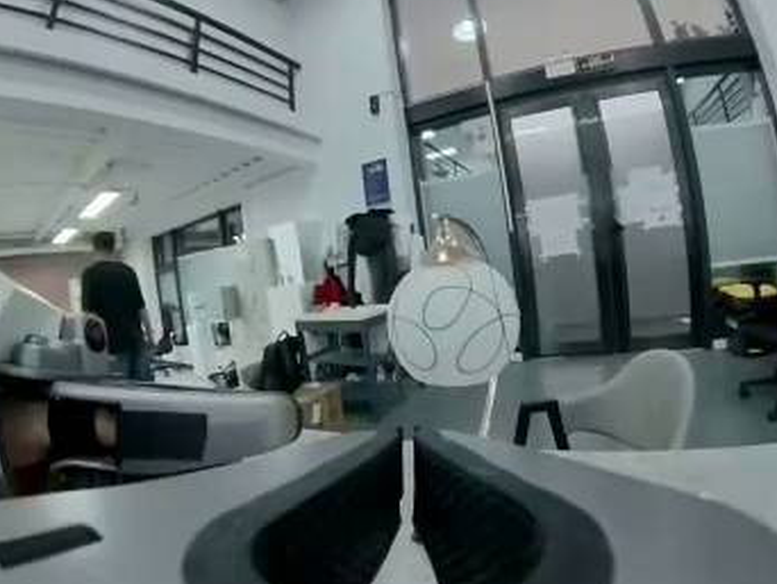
the lamp located at (x=450, y=312) breadth = 11.5 centimeters
